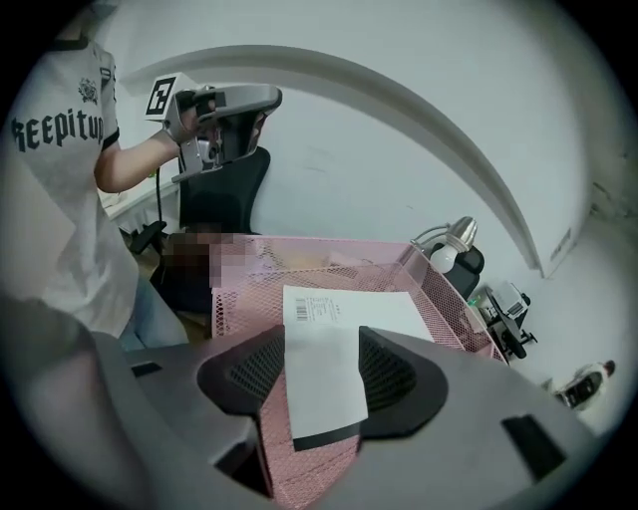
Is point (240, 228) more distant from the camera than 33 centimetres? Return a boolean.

True

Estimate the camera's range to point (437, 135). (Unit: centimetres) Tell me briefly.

The depth of point (437, 135) is 58.6 centimetres.

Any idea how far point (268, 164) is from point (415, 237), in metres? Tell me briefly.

A string stretched from point (268, 164) to point (415, 237) would measure 1.079 metres.

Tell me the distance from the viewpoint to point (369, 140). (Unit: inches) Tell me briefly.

The depth of point (369, 140) is 26.1 inches.

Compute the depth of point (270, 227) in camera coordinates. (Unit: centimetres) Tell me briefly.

Measured from the camera, point (270, 227) is 100.7 centimetres away.

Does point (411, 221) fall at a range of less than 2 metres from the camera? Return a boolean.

True

